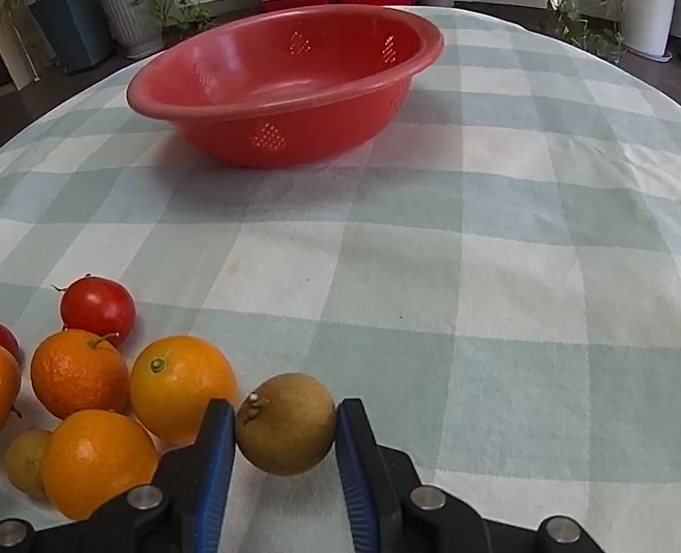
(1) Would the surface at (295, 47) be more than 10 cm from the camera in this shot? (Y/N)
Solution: Y
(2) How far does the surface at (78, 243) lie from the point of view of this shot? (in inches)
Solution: 9.2
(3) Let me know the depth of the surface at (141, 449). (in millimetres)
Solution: 120
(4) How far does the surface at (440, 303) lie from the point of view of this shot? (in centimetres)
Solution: 17.7
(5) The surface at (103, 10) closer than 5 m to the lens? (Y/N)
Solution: Y
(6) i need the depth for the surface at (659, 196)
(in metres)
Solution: 0.210
